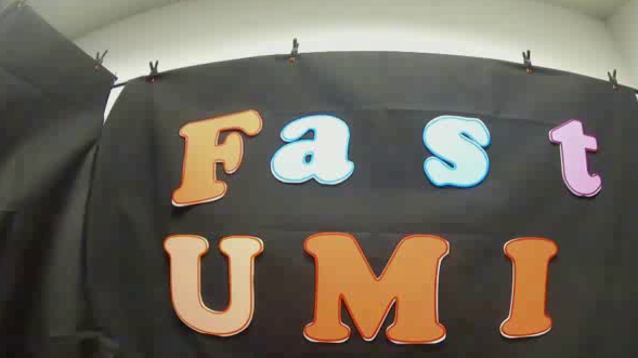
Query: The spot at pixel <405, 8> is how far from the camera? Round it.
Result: I'd estimate 148 centimetres.
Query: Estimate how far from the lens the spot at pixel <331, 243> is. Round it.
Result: The depth is 90 centimetres.
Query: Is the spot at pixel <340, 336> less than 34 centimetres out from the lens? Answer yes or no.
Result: no
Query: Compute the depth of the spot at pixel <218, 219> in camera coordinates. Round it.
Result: Depth: 97 centimetres.
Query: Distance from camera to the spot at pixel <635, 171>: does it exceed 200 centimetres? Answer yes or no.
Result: no
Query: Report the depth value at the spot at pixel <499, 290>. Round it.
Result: Maybe 79 centimetres.
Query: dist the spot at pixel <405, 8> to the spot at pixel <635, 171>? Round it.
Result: That's roughly 131 centimetres.
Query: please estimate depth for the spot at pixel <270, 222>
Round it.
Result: It's roughly 94 centimetres from the lens.
